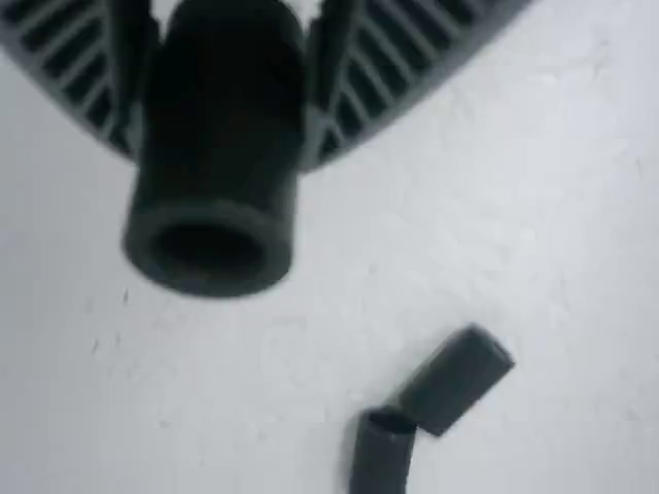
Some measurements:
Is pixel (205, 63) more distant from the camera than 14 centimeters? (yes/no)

No.

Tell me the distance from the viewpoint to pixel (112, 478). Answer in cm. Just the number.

25.9

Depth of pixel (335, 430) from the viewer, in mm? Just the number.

244

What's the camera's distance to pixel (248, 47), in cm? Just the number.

6.3

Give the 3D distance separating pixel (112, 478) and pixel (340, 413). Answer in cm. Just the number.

13.2

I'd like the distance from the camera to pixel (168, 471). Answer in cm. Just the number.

25.4

